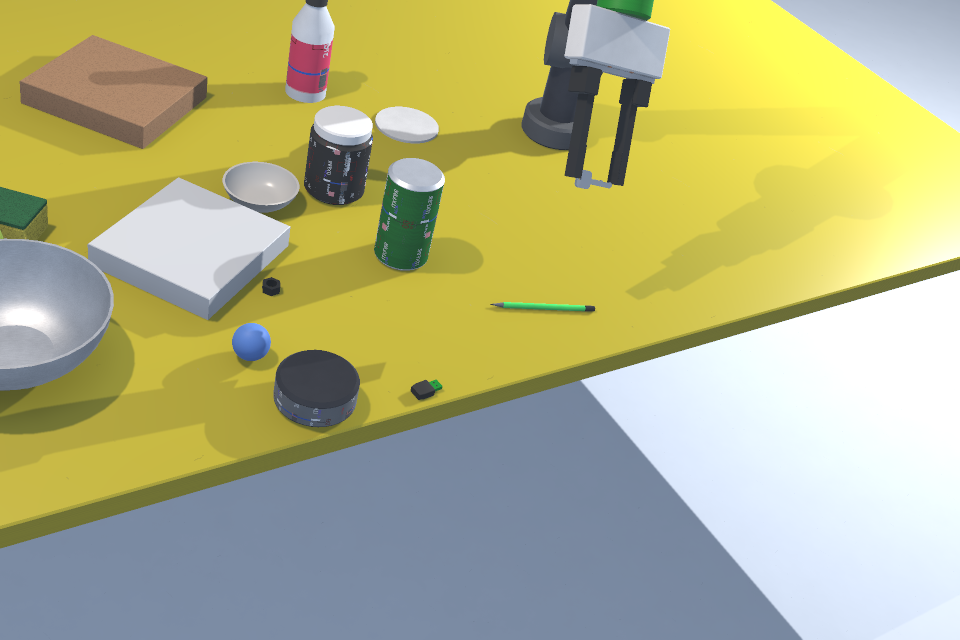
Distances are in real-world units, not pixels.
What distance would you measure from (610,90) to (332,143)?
0.611 metres

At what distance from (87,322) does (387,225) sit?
0.358m

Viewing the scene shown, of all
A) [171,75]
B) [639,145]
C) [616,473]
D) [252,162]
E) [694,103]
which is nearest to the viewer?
[252,162]

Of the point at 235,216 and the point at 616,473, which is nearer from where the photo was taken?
the point at 235,216

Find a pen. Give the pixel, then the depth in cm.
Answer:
(545, 306), 138.4 cm

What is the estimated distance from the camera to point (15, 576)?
171.4 cm

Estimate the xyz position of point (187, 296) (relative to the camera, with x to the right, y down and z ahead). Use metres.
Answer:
(-0.314, -0.025, 1.247)

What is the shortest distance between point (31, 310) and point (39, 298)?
0.58 inches

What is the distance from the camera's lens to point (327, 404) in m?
1.148

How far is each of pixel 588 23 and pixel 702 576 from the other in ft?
3.537

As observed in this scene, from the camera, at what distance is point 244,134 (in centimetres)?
154.6

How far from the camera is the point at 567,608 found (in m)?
1.872

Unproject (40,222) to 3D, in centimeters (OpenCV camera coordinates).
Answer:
(-48.9, -10.8, 129.3)

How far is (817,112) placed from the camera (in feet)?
6.386

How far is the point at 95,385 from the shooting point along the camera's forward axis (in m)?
1.151

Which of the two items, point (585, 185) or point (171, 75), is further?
point (171, 75)

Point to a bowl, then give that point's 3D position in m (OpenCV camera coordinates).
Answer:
[260, 186], at (-0.275, -0.167, 1.455)

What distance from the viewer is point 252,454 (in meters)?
1.124

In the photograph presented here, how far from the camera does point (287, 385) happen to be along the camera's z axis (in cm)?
115.5
